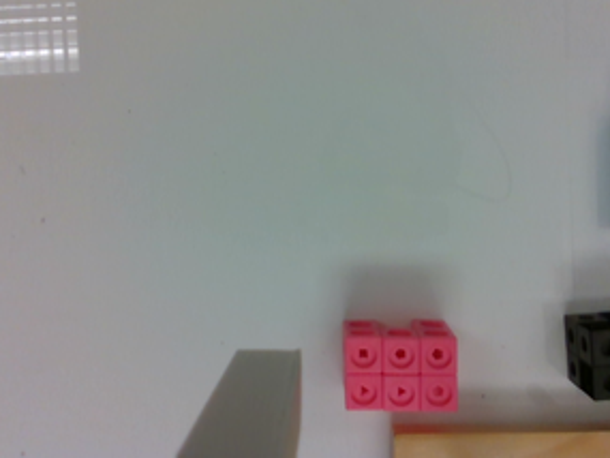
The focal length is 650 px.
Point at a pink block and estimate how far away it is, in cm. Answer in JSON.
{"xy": [360, 334], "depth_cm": 34.6}
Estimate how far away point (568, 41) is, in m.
0.375
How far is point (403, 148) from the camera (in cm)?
37.5
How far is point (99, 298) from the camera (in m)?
0.374
